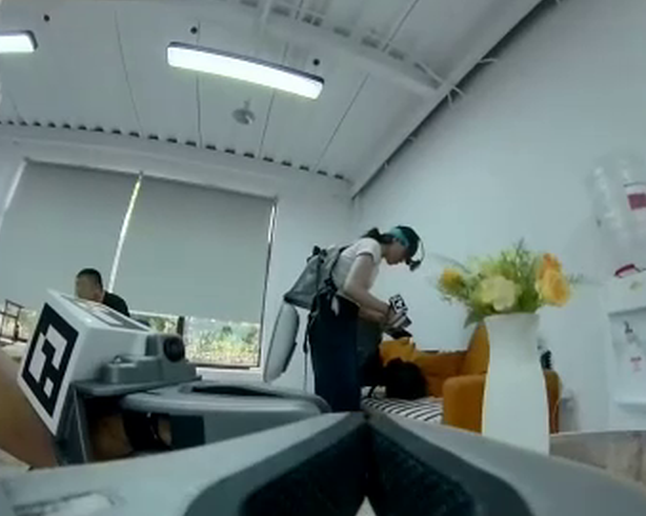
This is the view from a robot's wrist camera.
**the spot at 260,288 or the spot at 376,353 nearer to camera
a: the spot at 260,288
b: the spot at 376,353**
b

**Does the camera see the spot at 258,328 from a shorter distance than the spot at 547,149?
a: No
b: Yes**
a

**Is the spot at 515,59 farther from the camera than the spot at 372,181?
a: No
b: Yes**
a

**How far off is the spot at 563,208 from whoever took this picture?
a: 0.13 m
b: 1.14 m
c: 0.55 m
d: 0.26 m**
b

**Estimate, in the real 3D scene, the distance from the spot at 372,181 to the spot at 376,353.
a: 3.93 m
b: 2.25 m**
b

